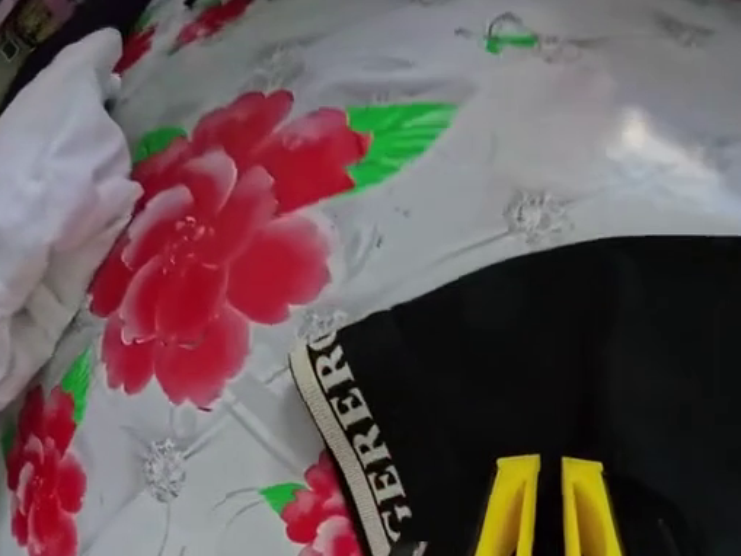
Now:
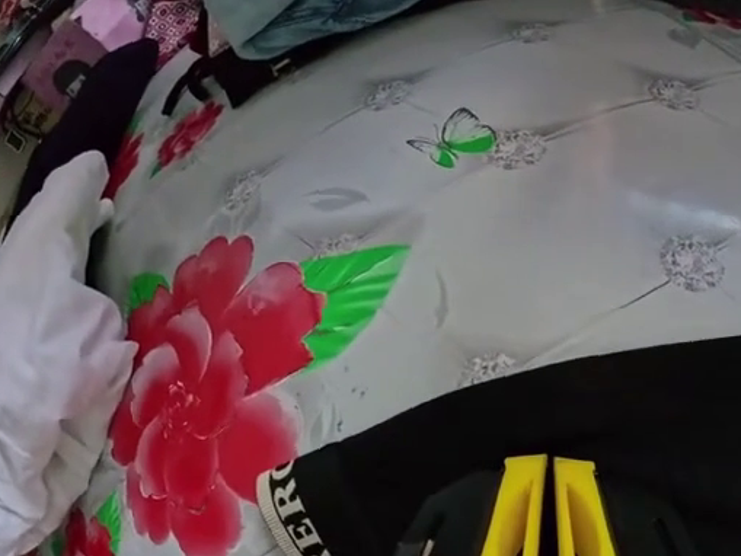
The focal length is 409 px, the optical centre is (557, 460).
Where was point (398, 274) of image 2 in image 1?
[447, 124]
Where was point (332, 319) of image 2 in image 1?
[379, 153]
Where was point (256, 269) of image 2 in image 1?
[296, 115]
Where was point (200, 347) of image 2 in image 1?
[221, 182]
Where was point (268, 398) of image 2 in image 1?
[300, 219]
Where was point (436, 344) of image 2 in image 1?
[485, 180]
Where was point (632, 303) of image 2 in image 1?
[657, 174]
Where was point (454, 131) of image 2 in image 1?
[500, 29]
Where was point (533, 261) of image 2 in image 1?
[574, 130]
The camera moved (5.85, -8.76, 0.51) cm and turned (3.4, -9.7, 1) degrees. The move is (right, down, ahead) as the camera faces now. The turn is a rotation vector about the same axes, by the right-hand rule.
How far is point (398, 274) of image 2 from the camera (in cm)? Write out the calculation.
Same point in image 1: (447, 124)
Lens distortion: too large to triangulate
Estimated depth ≈ 21.8 cm
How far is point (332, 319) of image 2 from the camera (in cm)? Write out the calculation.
Same point in image 1: (379, 153)
Lens distortion: too large to triangulate
Estimated depth ≈ 21.6 cm
